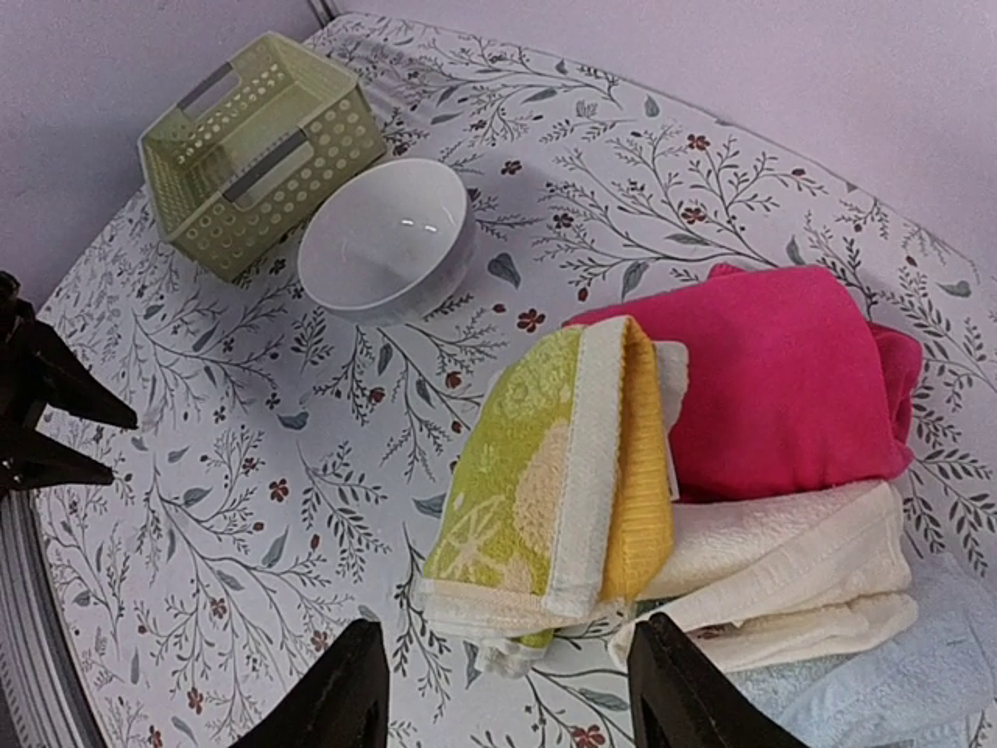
Where would the blue towel at (912, 692) land, bottom or top, once the image is given a quarter-turn clockwise?
=> Bottom.
Should a rope on the cream-white towel at (787, 577) be pulled leftwards to centre it in the frame?
=> Yes.
Stitching this image onto the right end of a panorama, would the blue towel at (912, 692) sit nearer the stitch line than the far edge?
=> No.
